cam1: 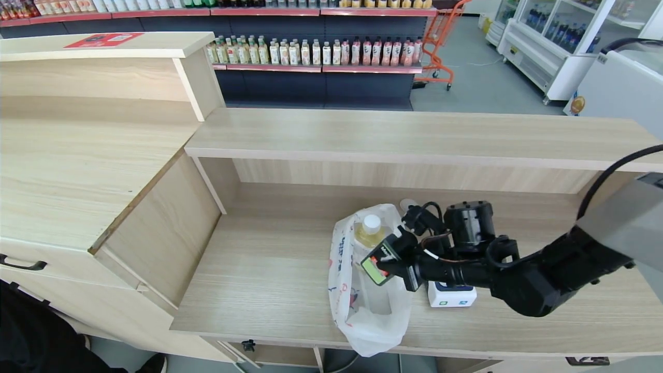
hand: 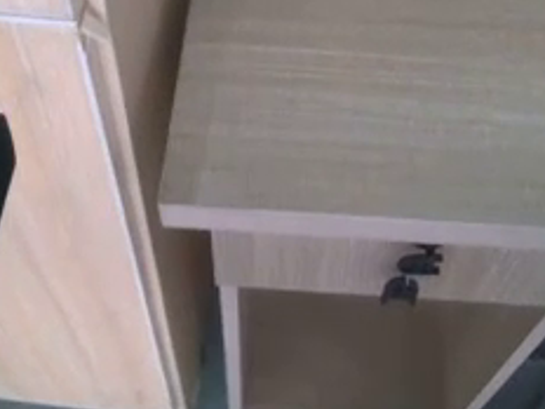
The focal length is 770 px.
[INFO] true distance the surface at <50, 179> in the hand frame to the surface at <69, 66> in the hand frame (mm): 124
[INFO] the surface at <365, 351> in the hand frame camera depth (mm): 1031
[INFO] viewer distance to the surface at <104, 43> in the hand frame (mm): 424
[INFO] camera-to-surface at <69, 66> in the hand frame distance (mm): 421
